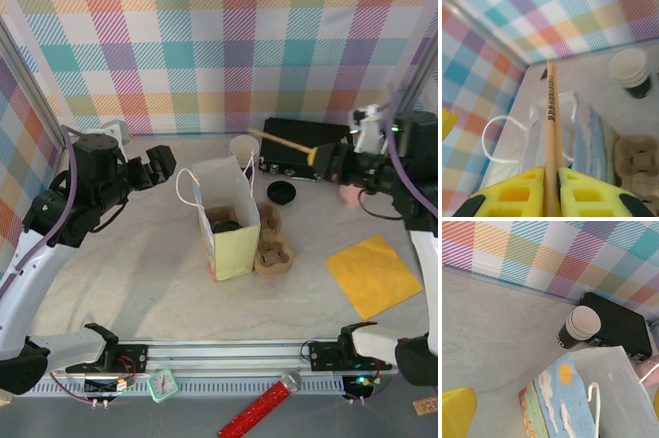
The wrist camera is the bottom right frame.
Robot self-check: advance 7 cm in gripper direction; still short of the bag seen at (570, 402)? Yes
